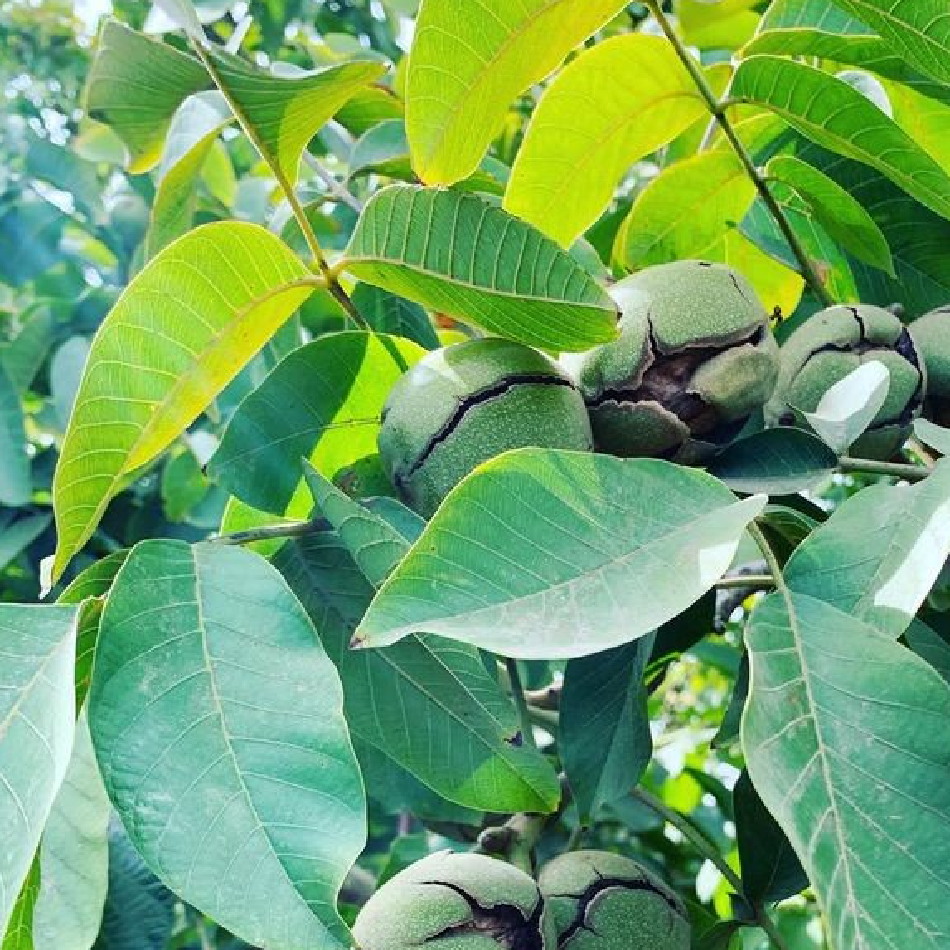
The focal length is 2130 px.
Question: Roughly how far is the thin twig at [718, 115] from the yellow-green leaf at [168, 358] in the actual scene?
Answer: 6.3 inches

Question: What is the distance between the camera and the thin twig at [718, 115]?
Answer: 21.7 inches

